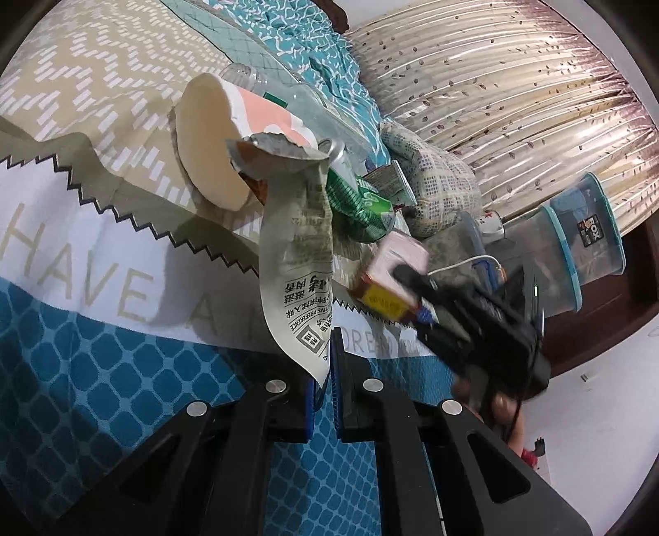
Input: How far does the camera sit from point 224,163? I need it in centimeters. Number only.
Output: 10.4
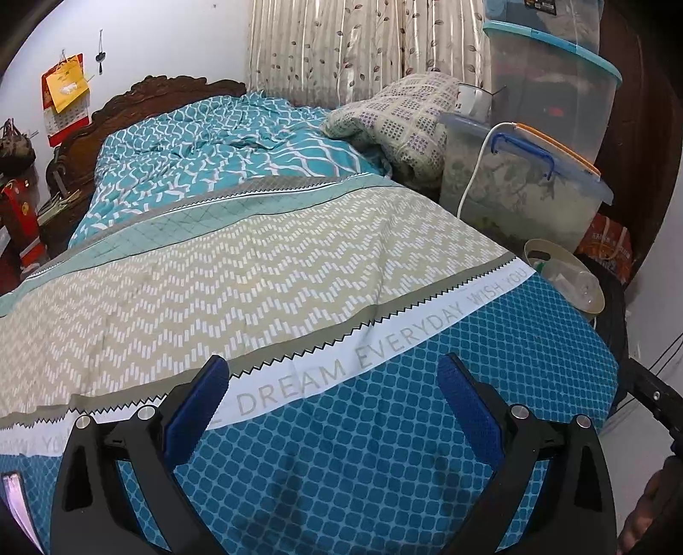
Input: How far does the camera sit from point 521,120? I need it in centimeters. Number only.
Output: 40.0
